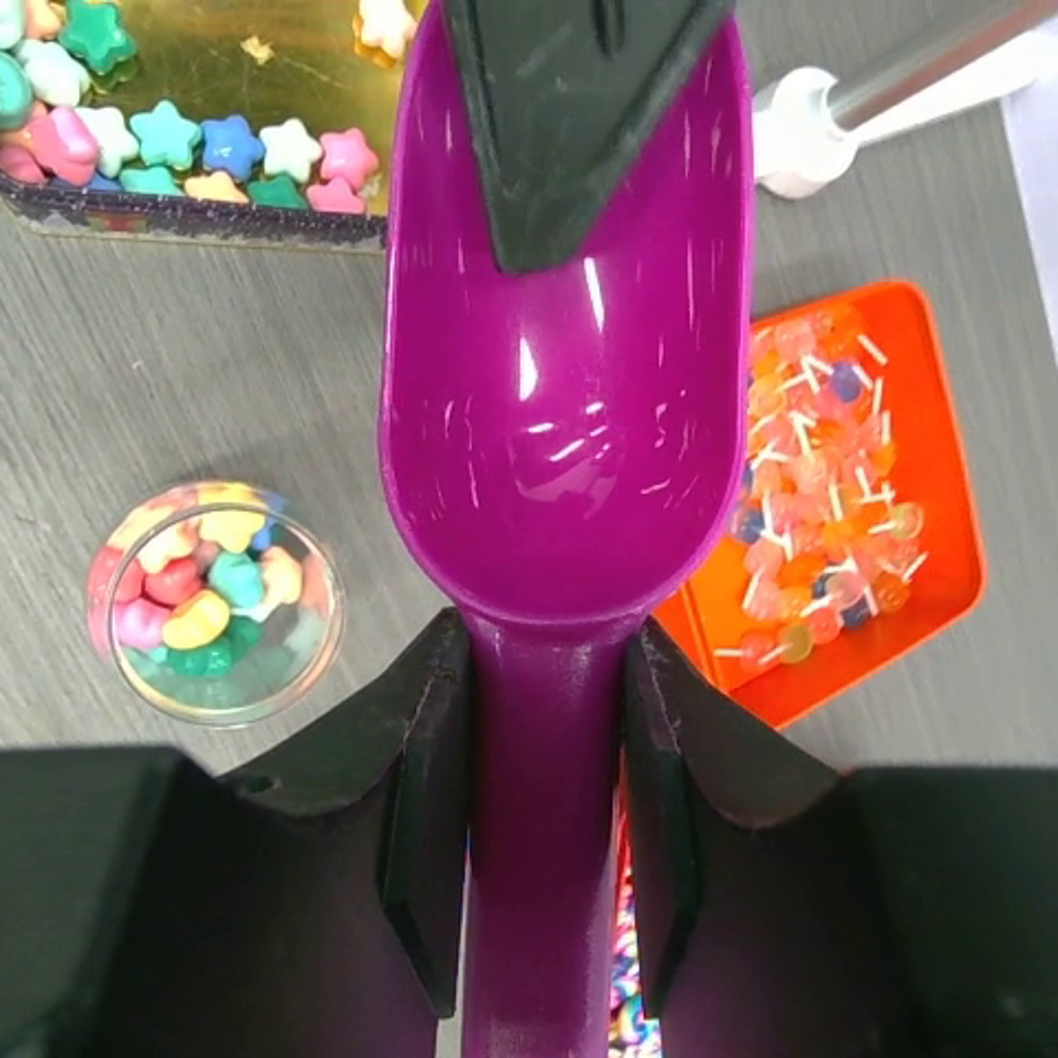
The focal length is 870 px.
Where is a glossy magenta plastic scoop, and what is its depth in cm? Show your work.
Pixel: (560, 428)
Edges: (399, 528), (711, 543)
Apparent span = √((711 − 399)² + (543 − 528)²) = 312 px
Actual span ≈ 4.7 cm
Depth = focal length × actual span ÷ apparent span = 870 × 4.7 ÷ 312 = 13.1 cm
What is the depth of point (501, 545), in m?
0.13
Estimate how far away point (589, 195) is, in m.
0.12
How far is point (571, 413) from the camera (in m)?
0.14
